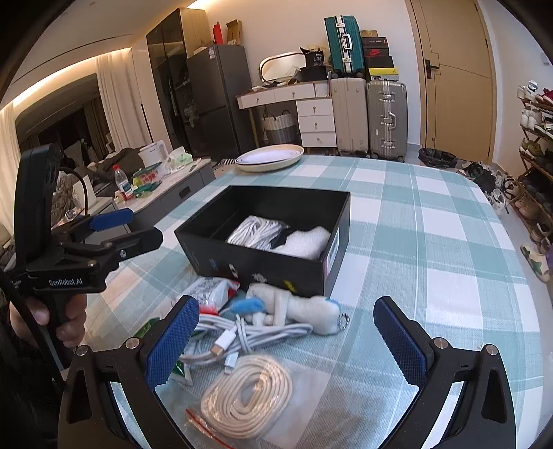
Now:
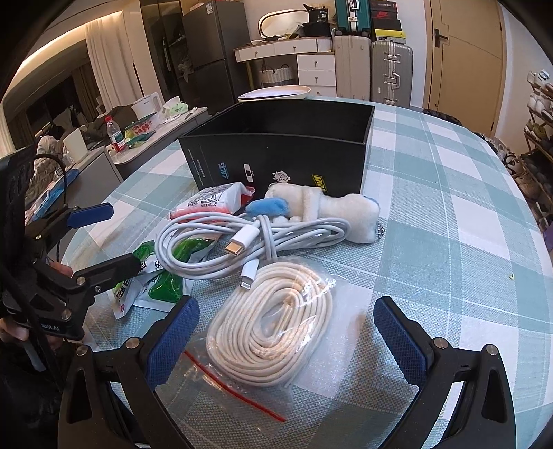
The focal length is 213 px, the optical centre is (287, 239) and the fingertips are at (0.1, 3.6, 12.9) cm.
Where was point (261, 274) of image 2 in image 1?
[239, 363]
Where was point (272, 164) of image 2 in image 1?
[252, 264]
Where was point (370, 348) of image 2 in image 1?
[323, 418]
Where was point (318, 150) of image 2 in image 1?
[284, 264]
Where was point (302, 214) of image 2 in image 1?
[274, 315]
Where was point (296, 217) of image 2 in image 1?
[270, 316]
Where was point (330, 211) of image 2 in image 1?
[297, 311]
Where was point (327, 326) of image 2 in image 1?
[288, 402]
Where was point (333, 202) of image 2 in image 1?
[300, 303]
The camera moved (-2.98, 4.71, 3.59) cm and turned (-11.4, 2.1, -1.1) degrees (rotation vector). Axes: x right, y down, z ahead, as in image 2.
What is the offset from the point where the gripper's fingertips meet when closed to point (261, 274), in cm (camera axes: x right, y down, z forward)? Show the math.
Same point in image 1: (239, 363)
Lens distortion: too large to triangulate
Estimated depth ≈ 12.8 cm
Right of the camera = (x - centre x) × depth / focal length = (261 - 287) × 12.8 / 213 = -1.6 cm
Down from the camera = (y - centre y) × depth / focal length = (274 - 239) × 12.8 / 213 = 2.1 cm
Offset = (right, down, depth) - fingertips = (-1.6, 2.1, 12.8) - (0.1, 3.6, 12.9) = (-1.7, -1.5, -0.1) cm
Is that point where the fingertips would close? maybe
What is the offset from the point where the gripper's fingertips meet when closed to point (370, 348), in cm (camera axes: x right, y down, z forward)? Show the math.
Same point in image 1: (323, 418)
Lens distortion: noticeable, but triangulation still works here
Without the rotation = (323, 418) rotated by (11.4, -2.1, 1.1) degrees = (308, 355)
Disparity in x = 308 - 370 = -62 px
Pixels from centre = 308 - 287 = 21 px
Depth = (focal length × move right - pixels from centre × move ahead) / disparity = (213 × (-2.98) - 21 × 3.59) / (-62) = (-634.74 - 75.39) / (-62) = -710.13 / (-62) = 11.5 cm
Right of the camera ≈ 5.3 cm
Down from the camera ≈ 6.9 cm
Offset = (right, down, depth) - fingertips = (5.3, 6.9, 11.5) - (0.1, 3.6, 12.9) = (5.2, 3.3, -1.4) cm
Is that point where the fingertips would close? no
